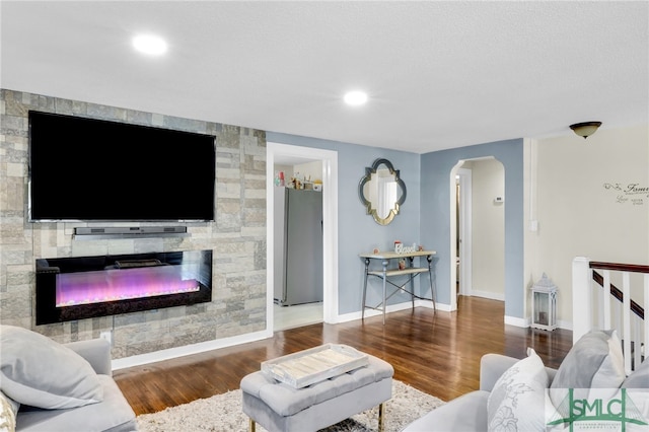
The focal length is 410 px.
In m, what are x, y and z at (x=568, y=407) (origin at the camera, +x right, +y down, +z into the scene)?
(0.79, 0.62, 1.33)

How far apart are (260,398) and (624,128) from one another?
15.1 ft

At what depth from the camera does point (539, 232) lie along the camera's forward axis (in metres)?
5.08

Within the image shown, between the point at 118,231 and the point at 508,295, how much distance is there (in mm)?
4487

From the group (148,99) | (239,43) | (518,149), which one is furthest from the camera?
(518,149)

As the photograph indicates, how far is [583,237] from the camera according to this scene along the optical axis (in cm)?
473

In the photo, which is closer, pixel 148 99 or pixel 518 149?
pixel 148 99

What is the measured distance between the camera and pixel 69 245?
3.39 metres

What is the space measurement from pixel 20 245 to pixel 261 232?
212cm

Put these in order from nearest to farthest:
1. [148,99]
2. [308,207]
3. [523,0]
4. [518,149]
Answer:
[523,0] < [148,99] < [518,149] < [308,207]

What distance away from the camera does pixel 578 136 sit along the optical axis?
15.6 ft

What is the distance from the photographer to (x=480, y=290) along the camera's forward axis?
6965 mm

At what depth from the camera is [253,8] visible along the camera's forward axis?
1.94 meters

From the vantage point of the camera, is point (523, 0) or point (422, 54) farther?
point (422, 54)

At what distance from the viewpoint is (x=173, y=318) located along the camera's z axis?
3.94 metres

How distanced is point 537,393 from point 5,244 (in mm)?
3608

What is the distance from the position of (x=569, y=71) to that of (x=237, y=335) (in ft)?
12.2

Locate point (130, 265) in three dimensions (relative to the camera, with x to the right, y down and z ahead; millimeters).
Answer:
(-1713, 434, 3643)

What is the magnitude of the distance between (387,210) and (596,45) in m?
3.70

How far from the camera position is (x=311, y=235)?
21.7 feet

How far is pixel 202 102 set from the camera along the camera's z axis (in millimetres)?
3480

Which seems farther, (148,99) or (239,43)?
(148,99)

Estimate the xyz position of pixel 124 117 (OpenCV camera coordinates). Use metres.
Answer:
(-1.77, -0.88, 3.65)
